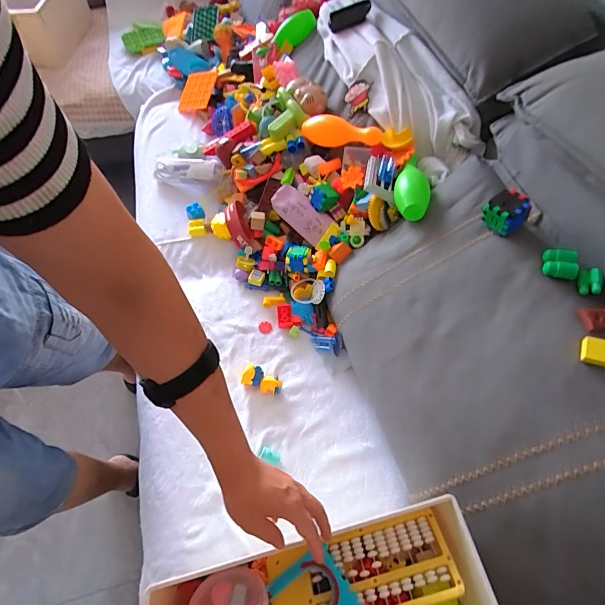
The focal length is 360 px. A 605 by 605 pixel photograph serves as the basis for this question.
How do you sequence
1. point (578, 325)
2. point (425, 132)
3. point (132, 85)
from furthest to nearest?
point (132, 85)
point (425, 132)
point (578, 325)

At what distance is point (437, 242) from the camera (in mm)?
647

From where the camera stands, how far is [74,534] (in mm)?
951

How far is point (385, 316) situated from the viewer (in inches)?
25.67

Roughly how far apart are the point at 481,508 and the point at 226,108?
1.121m

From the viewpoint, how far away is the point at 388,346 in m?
0.620

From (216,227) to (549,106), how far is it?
2.251 ft

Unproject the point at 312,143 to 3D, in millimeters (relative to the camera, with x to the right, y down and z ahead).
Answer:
(23, -374, 854)

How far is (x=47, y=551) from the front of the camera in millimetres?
930

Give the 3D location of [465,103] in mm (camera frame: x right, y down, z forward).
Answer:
(328, -401, 732)

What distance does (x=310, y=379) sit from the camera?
734 mm

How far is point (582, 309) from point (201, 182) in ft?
2.804

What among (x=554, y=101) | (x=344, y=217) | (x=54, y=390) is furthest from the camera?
(x=54, y=390)

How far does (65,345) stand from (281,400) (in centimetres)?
38.3

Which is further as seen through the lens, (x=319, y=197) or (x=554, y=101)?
(x=319, y=197)

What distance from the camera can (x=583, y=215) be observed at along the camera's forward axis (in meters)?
0.552

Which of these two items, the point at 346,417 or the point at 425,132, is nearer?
the point at 346,417

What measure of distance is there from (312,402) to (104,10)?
170.5cm

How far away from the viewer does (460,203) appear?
2.185 ft

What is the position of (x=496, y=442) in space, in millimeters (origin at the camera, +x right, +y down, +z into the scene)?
(271, 196, 508)

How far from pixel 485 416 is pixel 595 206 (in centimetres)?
34.7

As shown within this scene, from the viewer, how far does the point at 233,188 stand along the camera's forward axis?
0.998 metres

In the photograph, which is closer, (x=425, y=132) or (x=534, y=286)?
(x=534, y=286)
